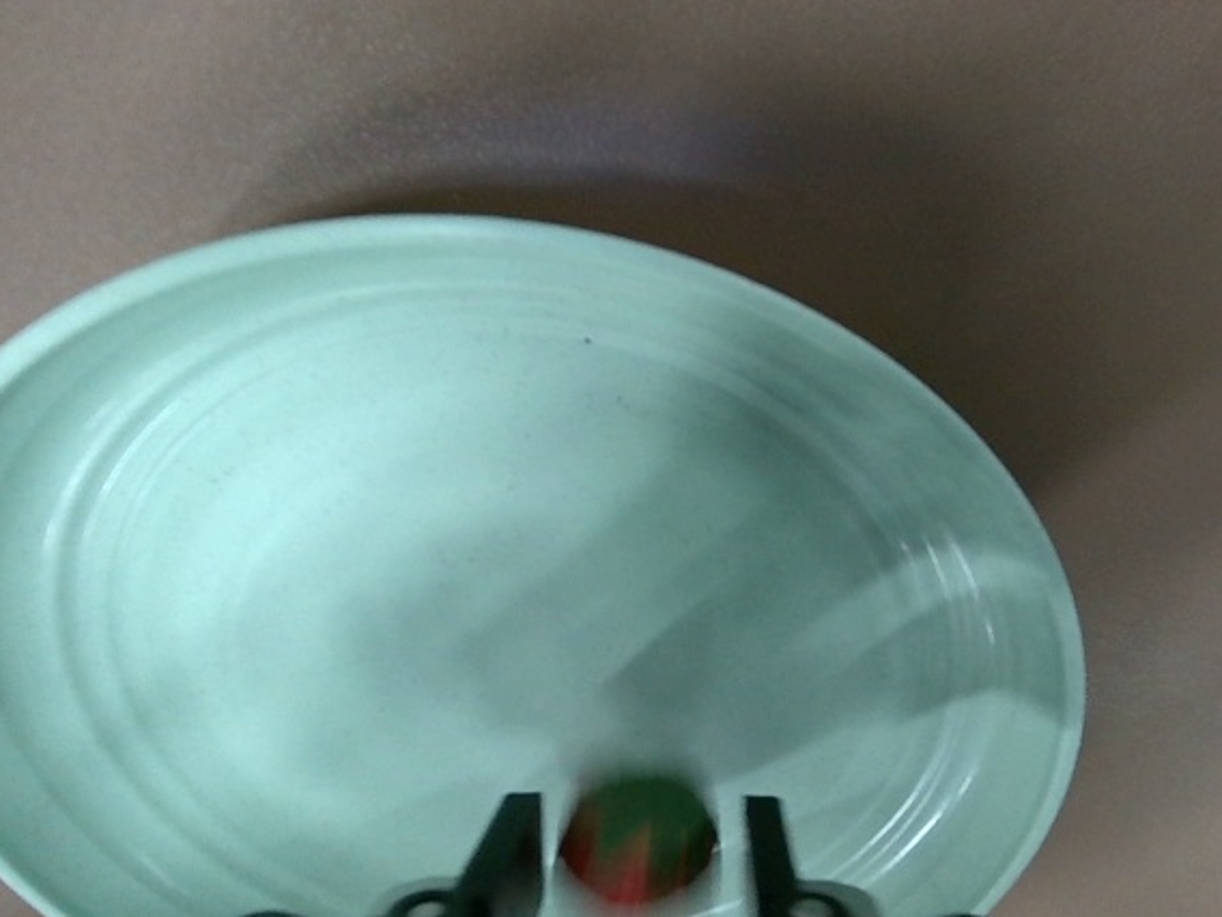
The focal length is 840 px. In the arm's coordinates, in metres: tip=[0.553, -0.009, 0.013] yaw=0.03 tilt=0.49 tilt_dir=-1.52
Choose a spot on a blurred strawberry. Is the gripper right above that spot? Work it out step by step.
Blurred strawberry: at (637, 836)
Spot straight below the gripper: (640, 841)
Error right in the picture: about 0.000 m
Error up in the picture: about 0.015 m
Picture right, in the arm's axes = (cos(yaw), sin(yaw)) = (cos(0.03), sin(0.03)) = (1.000, 0.030)
Picture up, in the arm's axes = (-sin(yaw), cos(yaw)) = (-0.030, 1.000)
Move = error right * picture right + error up * picture up = 0.000 * (1.000, 0.030) + 0.015 * (-0.030, 1.000) = (0.000, 0.015) m
Target = tip + move = (0.553, -0.009) + (0.000, 0.015) = (0.553, 0.006) m
Length of the move = sqrt(0.000^2 + 0.015^2) = 0.015 m
Lined up (within 0.02 m)? 0.015 < 0.02, so yes
